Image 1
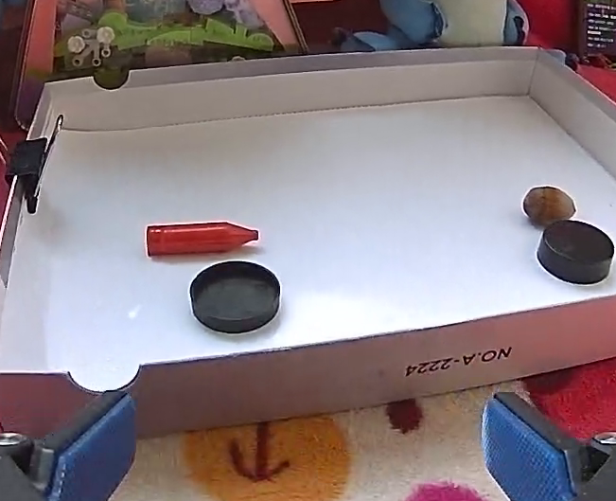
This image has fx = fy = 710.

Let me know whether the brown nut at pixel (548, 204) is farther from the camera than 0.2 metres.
Yes
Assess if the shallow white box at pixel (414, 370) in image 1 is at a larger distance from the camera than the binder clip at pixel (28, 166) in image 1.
No
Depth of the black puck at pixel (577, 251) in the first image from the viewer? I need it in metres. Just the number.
0.281
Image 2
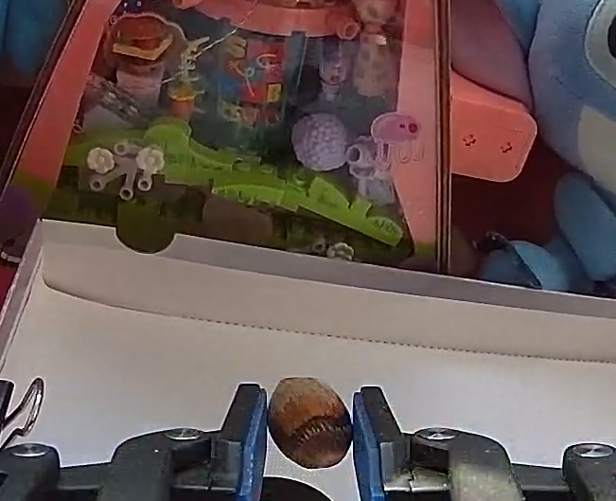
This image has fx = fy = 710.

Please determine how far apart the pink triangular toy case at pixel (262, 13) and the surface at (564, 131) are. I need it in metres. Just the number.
0.126
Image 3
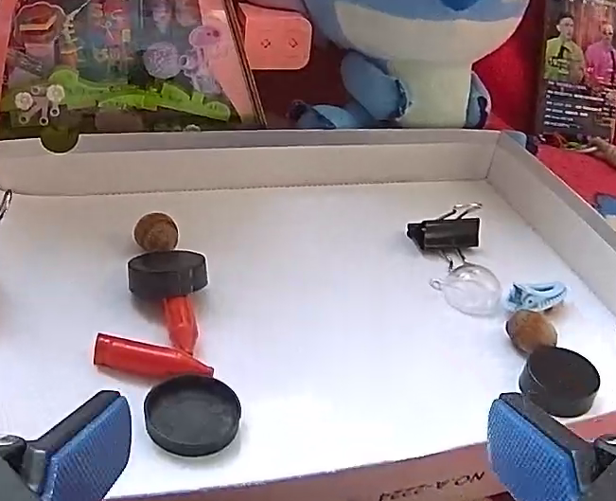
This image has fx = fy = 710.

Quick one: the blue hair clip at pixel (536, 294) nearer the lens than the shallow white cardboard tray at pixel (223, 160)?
Yes
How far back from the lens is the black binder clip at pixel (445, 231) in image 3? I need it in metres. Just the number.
0.349
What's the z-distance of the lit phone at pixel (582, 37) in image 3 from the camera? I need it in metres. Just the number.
0.498
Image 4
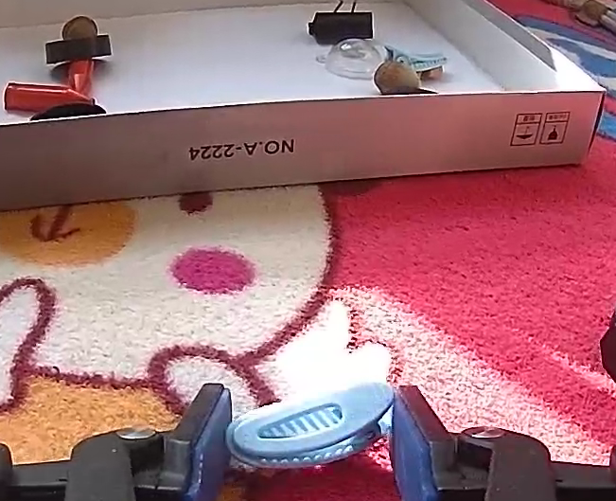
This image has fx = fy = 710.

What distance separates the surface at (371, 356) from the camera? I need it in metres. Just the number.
0.192
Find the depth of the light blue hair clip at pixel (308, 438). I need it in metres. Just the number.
0.141
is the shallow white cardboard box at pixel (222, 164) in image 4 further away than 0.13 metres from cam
Yes
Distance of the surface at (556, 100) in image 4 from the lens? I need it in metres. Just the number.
0.262
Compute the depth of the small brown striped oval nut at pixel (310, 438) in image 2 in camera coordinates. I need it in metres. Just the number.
0.141
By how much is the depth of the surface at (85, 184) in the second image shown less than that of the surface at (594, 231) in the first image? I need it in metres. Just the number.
0.051
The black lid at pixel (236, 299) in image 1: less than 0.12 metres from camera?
No
